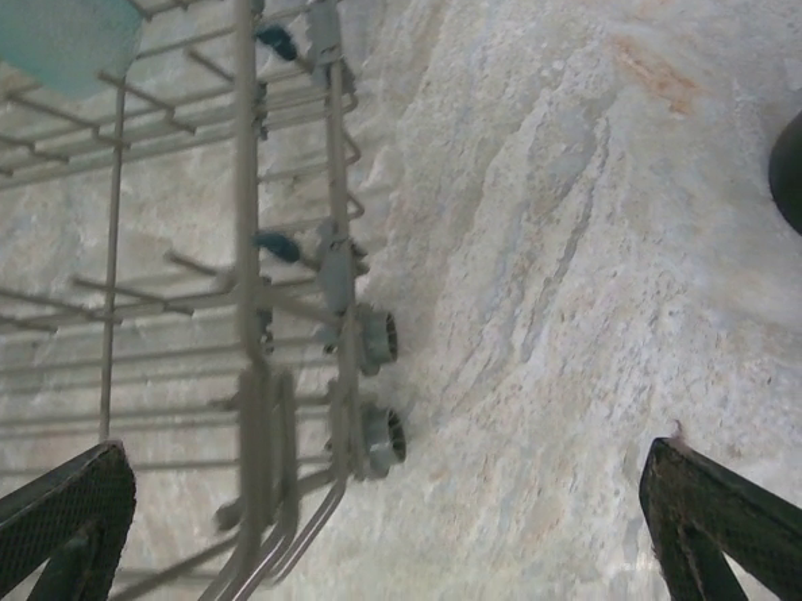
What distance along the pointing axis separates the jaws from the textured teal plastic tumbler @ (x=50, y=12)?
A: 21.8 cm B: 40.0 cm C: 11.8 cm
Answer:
A
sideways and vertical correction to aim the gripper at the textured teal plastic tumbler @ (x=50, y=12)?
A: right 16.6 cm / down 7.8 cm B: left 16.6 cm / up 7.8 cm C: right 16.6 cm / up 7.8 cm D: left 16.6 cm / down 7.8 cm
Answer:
B
